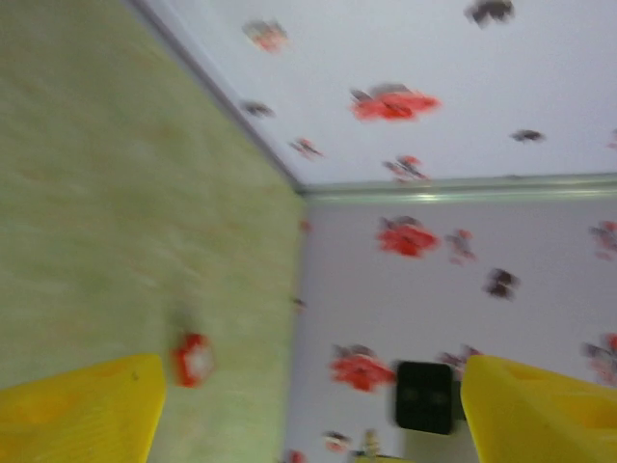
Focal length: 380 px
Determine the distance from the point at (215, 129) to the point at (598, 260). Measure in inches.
around 26.6in
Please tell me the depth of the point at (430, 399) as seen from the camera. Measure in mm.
around 231mm
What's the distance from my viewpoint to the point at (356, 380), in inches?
around 28.9in
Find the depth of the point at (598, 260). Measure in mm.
around 657mm
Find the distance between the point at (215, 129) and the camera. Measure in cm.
around 49.0cm
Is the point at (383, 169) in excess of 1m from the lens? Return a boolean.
false
